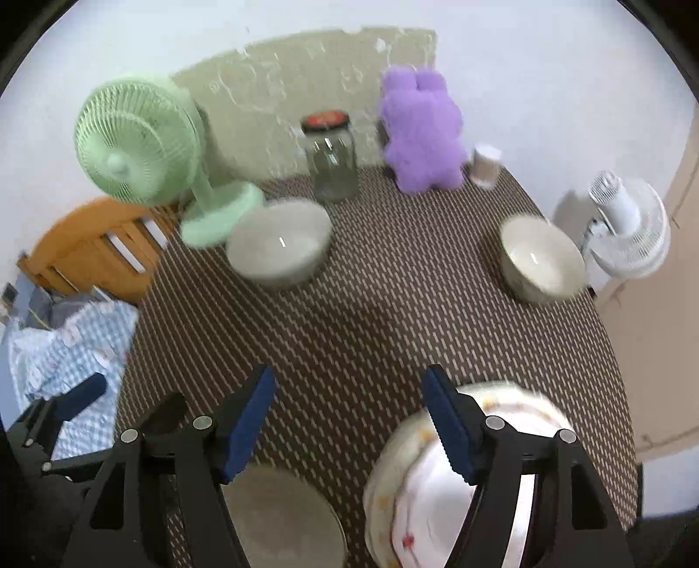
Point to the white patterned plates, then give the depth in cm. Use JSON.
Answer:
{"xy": [420, 490], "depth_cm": 16.1}

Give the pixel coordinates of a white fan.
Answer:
(629, 232)

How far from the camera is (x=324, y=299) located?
320mm

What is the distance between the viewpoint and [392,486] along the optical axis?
6.63 inches

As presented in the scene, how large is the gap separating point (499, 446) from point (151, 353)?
1.311 ft

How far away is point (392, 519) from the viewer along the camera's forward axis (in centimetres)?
15.0

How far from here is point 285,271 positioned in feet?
0.84

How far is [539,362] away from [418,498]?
0.20 metres

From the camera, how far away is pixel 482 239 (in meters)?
0.35

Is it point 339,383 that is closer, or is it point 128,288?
point 339,383

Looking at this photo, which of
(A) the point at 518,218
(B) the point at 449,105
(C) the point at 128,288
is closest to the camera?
(A) the point at 518,218

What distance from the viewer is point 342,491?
0.665ft

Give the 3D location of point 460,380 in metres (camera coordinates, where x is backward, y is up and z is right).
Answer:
(-0.249, -0.083, 0.115)

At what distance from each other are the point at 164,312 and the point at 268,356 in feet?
0.64

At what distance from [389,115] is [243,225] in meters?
0.28

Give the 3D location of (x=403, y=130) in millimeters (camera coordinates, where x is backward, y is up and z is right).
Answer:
(-348, 257, 85)

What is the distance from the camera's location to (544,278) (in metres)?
0.28

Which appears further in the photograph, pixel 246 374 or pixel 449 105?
pixel 449 105

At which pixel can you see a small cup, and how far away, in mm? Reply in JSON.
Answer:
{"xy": [485, 164], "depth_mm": 378}

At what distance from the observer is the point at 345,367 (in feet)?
0.89
